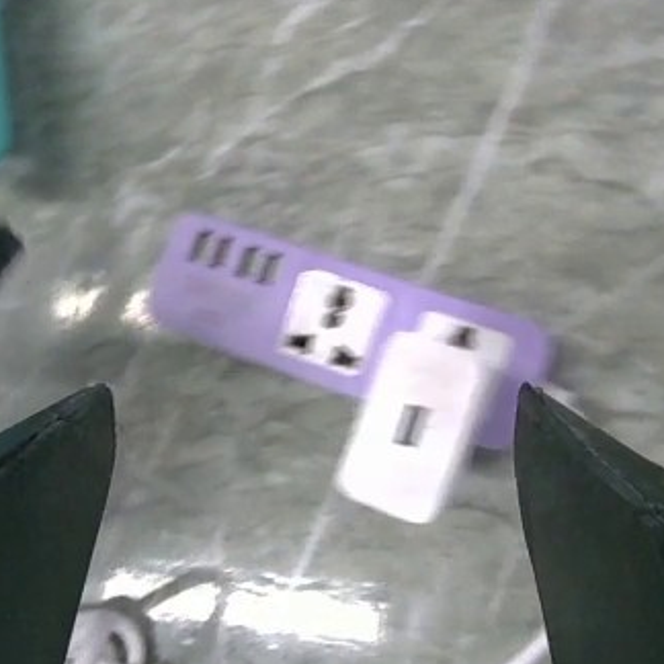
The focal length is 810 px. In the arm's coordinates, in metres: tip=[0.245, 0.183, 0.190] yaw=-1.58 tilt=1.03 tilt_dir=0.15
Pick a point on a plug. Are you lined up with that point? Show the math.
Plug: at (433, 386)
Spot straight below the gripper: (406, 414)
Error right in the picture ≈ 0.008 m
Error up in the picture ≈ 0.009 m
Picture right, in the arm's axes = (cos(yaw), sin(yaw)) = (cos(-1.58), sin(-1.58)) = (-0.009, -1.000)
Picture up, in the arm's axes = (-sin(yaw), cos(yaw)) = (1.000, -0.009)
Move = error right × picture right + error up × picture up = 0.008 × (-0.009, -1.000) + 0.009 × (1.000, -0.009) = (0.009, -0.008) m
Target = tip + move = (0.245, 0.183) + (0.009, -0.008) = (0.254, 0.175) m
Length of the move = √(0.009² + (-0.008)²) = 0.012 m
Lined up (within 0.02 m)? 0.012 < 0.02, so yes
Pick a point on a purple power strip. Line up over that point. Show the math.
Purple power strip: at (296, 312)
Spot straight below the gripper: (406, 414)
Error right in the picture ≈ -0.053 m
Error up in the picture ≈ 0.040 m
Picture right, in the arm's axes = (cos(yaw), sin(yaw)) = (cos(-1.58), sin(-1.58)) = (-0.009, -1.000)
Picture up, in the arm's axes = (-sin(yaw), cos(yaw)) = (1.000, -0.009)
Move = error right × picture right + error up × picture up = -0.053 × (-0.009, -1.000) + 0.040 × (1.000, -0.009) = (0.040, 0.053) m
Target = tip + move = (0.245, 0.183) + (0.040, 0.053) = (0.285, 0.236) m
Length of the move = √(0.040² + 0.053²) = 0.066 m
Lined up before moving (within 0.02 m)? 0.066 ≥ 0.02, so no
